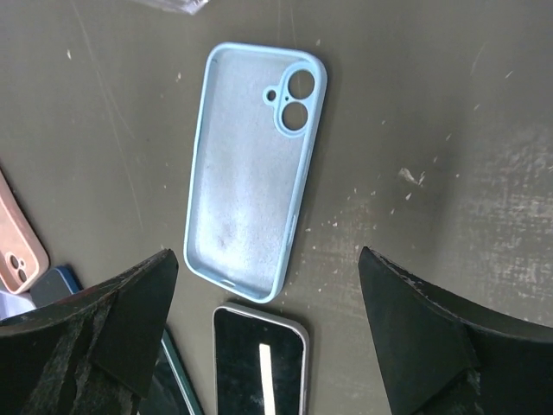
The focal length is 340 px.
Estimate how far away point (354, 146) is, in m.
0.185
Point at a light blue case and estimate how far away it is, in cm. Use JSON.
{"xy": [251, 163], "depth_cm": 21.4}
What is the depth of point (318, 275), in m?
0.210
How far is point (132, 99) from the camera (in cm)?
24.8
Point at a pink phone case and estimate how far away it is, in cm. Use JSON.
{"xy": [23, 258], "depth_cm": 34.7}
